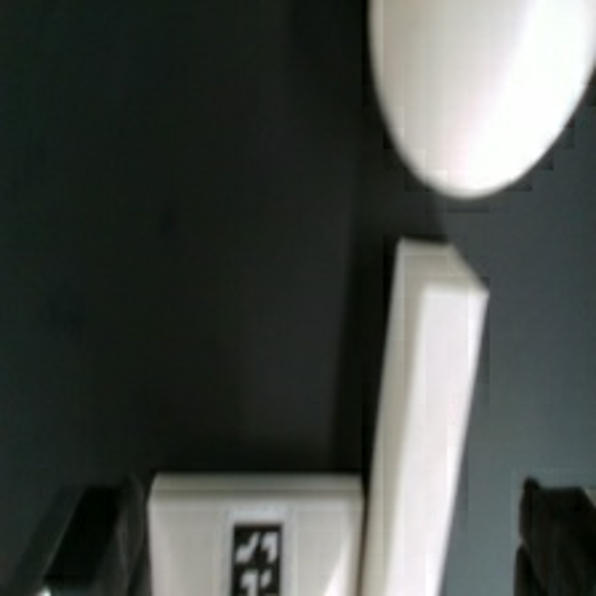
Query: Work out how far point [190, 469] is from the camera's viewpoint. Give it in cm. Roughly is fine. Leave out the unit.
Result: 18
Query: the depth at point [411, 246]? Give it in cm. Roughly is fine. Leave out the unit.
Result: 16
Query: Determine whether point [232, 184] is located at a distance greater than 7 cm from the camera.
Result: yes
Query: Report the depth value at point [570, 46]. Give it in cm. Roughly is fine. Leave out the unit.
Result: 10
